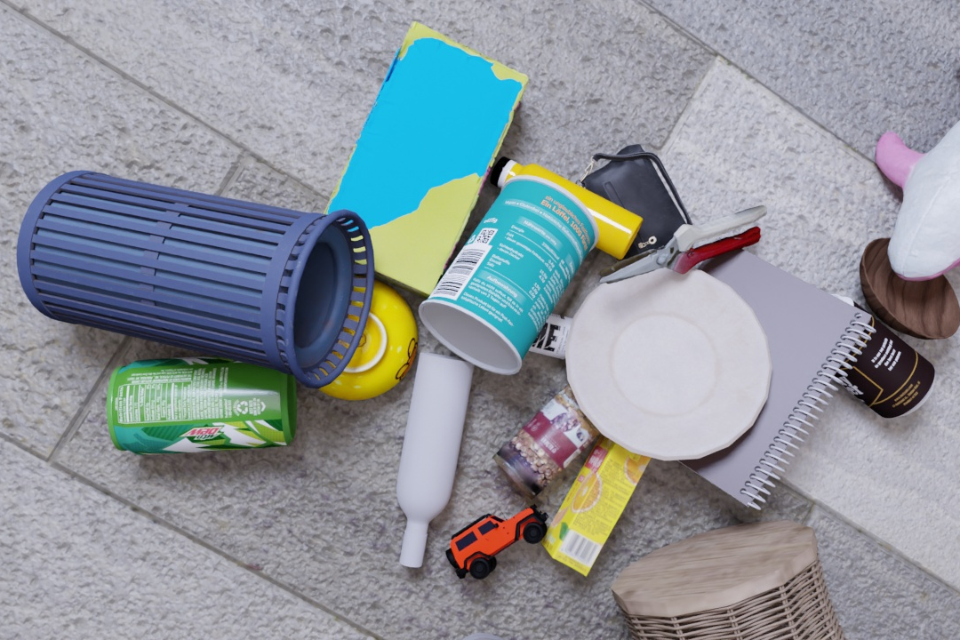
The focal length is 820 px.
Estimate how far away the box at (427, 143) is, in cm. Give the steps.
Opposite edges: (473, 50), (375, 271)
Physical size ≈ 22.0 cm
Size in the image = √((473 − 375)² + (271 − 50)²) = 242 px
Distance from the camera = focal length × physical size ÷ size in the image = 820 × 22.0 ÷ 242 = 74.5 cm
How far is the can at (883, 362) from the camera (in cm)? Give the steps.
Opposite edges: (856, 355), (920, 405)
Physical size ≈ 8.2 cm
Size in the image = √((920 − 856)² + (405 − 355)²) = 81 px
Distance from the camera = focal length × physical size ÷ size in the image = 820 × 8.2 ÷ 81 = 83.0 cm
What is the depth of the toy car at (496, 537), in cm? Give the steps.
Opposite edges: (456, 573), (547, 514)
Physical size ≈ 10.3 cm
Size in the image = √((547 − 456)² + (573 − 514)²) = 108 px
Distance from the camera = focal length × physical size ÷ size in the image = 820 × 10.3 ÷ 108 = 78.2 cm
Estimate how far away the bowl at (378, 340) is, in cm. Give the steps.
Opposite edges: (392, 287), (335, 398)
Physical size ≈ 11.2 cm
Size in the image = √((392 − 335)² + (398 − 287)²) = 125 px
Distance from the camera = focal length × physical size ÷ size in the image = 820 × 11.2 ÷ 125 = 73.5 cm
